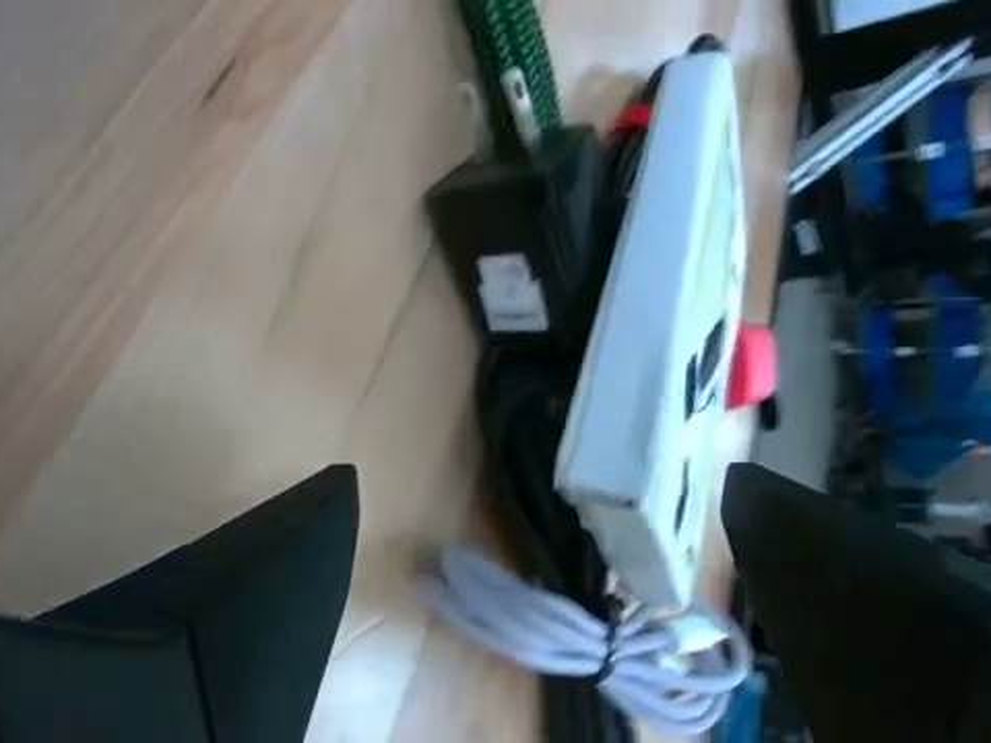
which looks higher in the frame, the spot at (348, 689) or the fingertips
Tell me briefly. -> The fingertips are higher in the frame.
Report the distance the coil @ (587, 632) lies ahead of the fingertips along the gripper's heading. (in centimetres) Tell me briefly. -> The approach depth from the fingertips to the coil @ (587, 632) is about 2.8 centimetres.
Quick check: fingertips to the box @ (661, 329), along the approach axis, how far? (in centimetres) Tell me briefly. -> Measured along the approach axis, the fingertips are short of the box @ (661, 329) by 2.8 centimetres.
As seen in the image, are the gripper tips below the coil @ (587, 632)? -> No.
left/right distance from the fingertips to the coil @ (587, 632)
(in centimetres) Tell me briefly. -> To line the gripper up with the coil @ (587, 632), it needs to move 1.3 centimetres right.
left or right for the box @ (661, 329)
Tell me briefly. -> Compared with the jaws, the box @ (661, 329) is off to the right.
